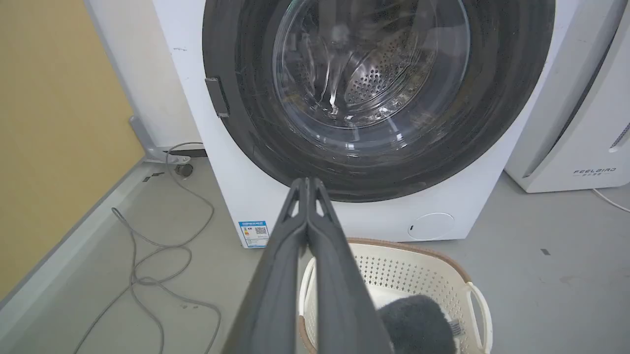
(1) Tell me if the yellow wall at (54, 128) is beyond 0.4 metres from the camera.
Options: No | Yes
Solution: Yes
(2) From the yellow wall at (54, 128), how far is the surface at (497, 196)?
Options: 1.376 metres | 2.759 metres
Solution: 1.376 metres
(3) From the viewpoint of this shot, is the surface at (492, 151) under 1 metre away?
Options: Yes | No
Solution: Yes
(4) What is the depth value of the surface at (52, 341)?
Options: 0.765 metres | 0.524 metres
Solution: 0.524 metres
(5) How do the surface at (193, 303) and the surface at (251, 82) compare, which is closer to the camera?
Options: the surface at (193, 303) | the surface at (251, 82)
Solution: the surface at (251, 82)
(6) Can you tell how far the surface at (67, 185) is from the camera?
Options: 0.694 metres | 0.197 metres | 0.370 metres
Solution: 0.694 metres
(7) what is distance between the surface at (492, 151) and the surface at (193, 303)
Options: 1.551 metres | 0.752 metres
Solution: 0.752 metres
